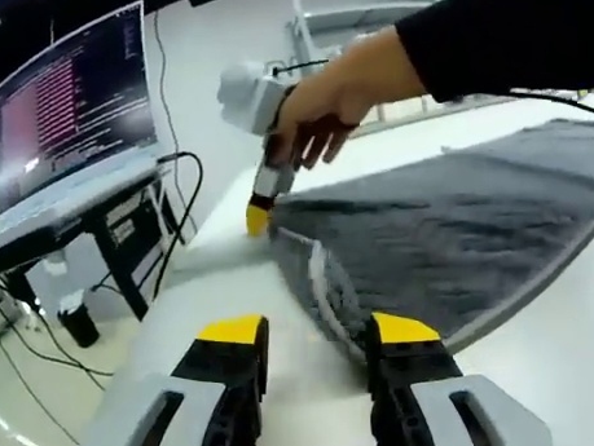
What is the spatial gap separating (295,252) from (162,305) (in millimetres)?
138

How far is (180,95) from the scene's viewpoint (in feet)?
7.90

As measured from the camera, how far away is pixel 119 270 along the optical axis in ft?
1.31

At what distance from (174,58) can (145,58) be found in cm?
272.0

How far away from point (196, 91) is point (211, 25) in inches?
30.64

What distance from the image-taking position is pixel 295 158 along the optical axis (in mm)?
296

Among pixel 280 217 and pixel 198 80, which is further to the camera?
pixel 198 80

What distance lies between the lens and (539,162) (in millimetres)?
248

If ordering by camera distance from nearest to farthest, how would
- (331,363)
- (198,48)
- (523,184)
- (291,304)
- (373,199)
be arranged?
(331,363), (291,304), (523,184), (373,199), (198,48)

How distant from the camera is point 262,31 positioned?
2.38 metres

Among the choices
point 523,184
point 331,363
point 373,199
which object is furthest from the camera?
point 373,199

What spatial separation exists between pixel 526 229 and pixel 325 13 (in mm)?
2481

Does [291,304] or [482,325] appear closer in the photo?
[482,325]

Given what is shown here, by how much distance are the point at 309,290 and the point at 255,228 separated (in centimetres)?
13.6

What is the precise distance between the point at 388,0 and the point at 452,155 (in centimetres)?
334.0

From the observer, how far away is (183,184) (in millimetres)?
2606

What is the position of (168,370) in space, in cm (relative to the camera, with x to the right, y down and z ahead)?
(-8.3, 9.7, 14.5)

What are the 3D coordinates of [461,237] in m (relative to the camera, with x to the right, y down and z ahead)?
(0.128, 0.014, 0.187)

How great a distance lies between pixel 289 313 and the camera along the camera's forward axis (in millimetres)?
178

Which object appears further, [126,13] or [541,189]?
[126,13]

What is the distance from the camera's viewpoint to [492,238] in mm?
167

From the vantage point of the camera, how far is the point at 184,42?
7.396 ft

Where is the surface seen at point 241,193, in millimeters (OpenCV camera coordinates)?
(-134, -70, 647)
